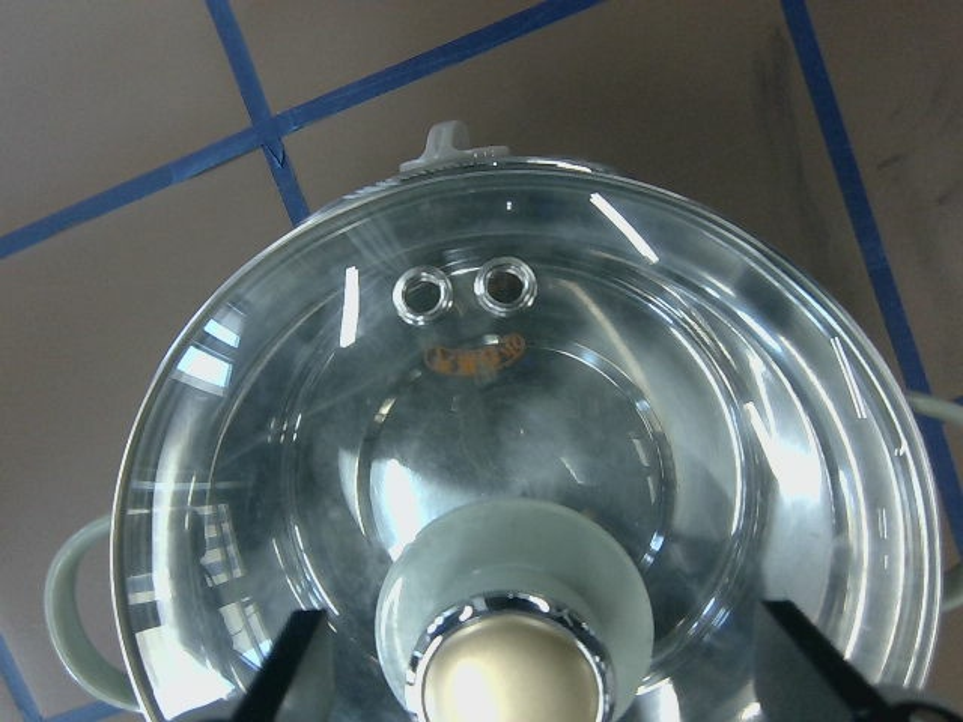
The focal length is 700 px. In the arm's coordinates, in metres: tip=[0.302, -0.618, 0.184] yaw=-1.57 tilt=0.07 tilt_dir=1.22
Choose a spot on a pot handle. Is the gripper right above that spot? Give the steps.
Pot handle: pixel (109, 683)
Spot straight below the gripper: (537, 617)
Gap right in the image ≈ -0.143 m
Gap up in the image ≈ -0.052 m
Image right, in the arm's axes = (cos(yaw), sin(yaw)) = (cos(-1.57), sin(-1.57)) = (0.001, -1.000)
Image up, in the arm's axes = (-sin(yaw), cos(yaw)) = (1.000, 0.001)
Move = gap right · image right + gap up · image up = -0.143 · (0.001, -1.000) + (-0.052) · (1.000, 0.001) = (-0.052, 0.143) m
Target = tip + move = (0.302, -0.618) + (-0.052, 0.143) = (0.250, -0.475) m
Length of the move = √((-0.052)² + 0.143²) = 0.152 m
Lined up (within 0.02 m)? 0.152 ≥ 0.02, so no
